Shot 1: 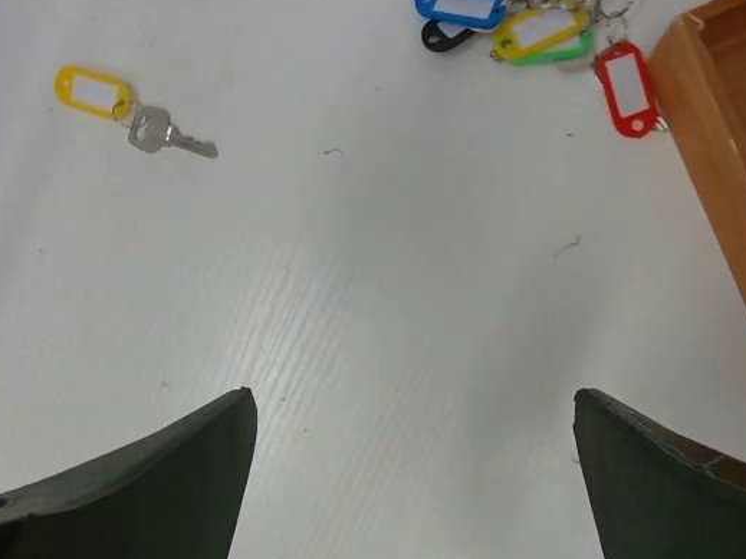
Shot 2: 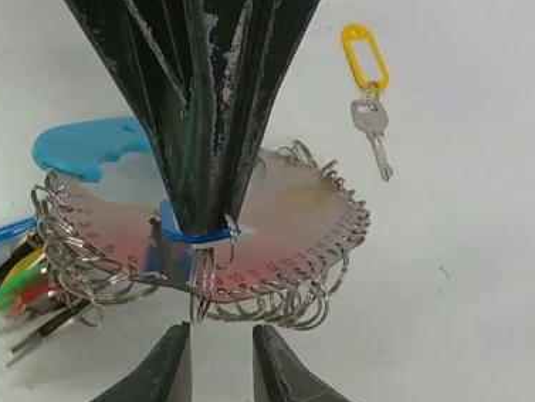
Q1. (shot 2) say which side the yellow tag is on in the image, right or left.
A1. right

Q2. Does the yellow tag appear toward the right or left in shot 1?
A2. left

